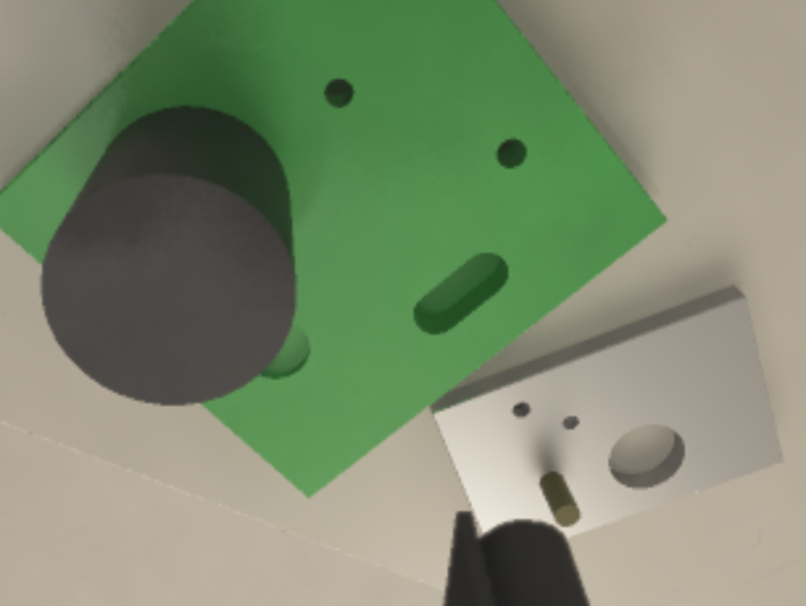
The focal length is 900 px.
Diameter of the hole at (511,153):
0.3 in
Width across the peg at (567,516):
0.3 in
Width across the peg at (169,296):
2.1 in
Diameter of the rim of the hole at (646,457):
1.0 in
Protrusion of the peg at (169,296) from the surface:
2.4 in
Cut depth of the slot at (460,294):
0.5 in
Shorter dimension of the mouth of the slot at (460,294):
0.5 in
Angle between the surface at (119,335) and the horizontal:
0 deg
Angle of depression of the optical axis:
64 deg
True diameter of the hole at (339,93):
0.3 in
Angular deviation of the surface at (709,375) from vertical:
90 deg
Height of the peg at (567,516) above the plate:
0.7 in
